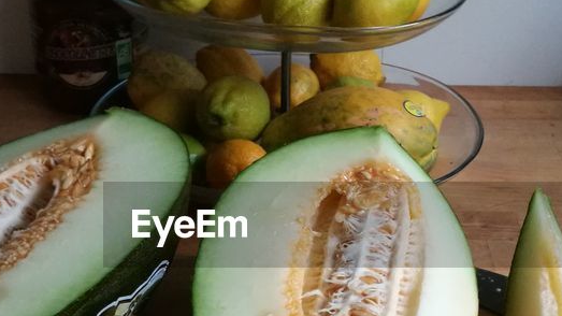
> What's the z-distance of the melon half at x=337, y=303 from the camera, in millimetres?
543 millimetres
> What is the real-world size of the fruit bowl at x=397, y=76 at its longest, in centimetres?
29.2 centimetres
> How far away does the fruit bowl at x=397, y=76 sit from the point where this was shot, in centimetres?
85.5 centimetres
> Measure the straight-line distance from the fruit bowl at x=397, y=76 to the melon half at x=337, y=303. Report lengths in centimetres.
35.8 centimetres
